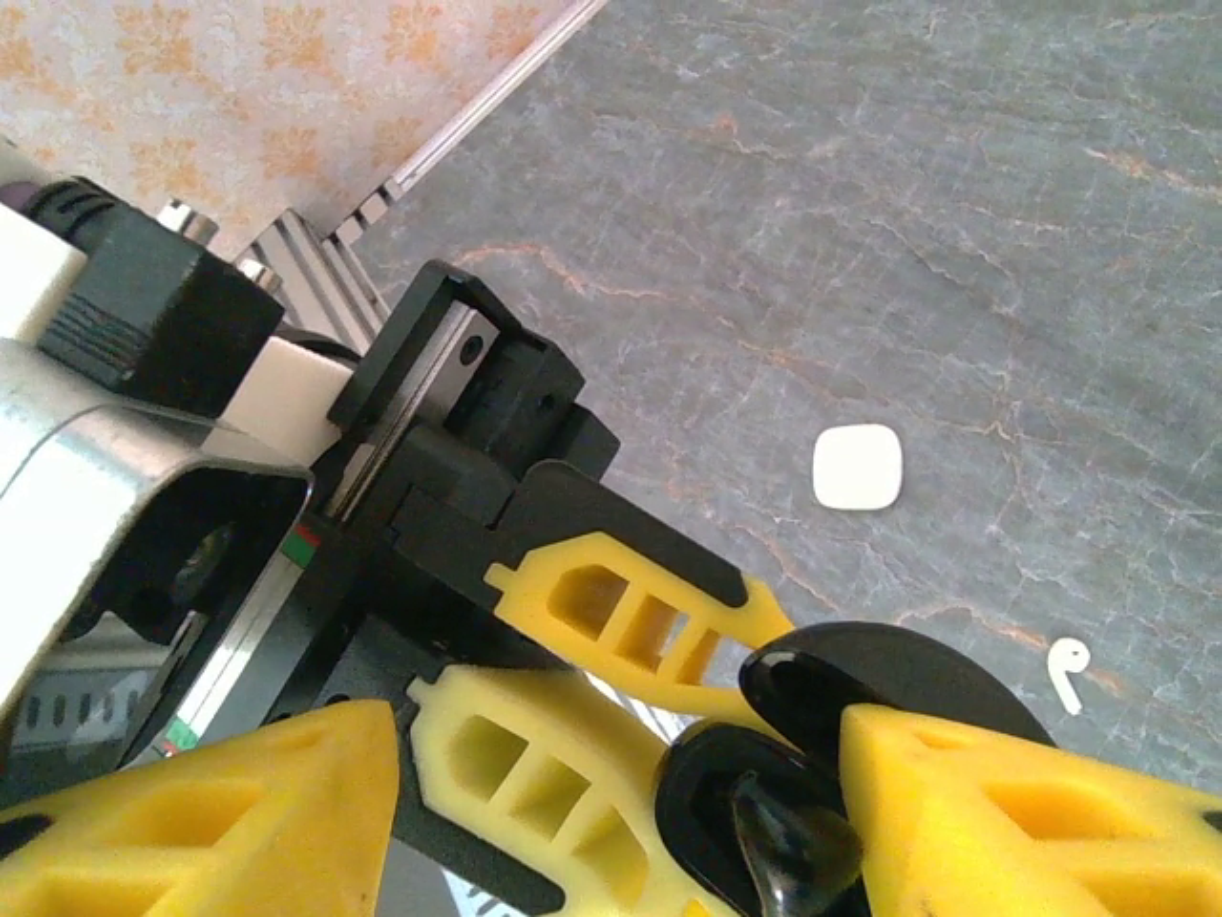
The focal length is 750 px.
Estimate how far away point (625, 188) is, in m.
0.524
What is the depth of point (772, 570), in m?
0.410
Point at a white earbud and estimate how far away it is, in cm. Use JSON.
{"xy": [1066, 654], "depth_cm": 34.2}
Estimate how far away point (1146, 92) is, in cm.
40.5
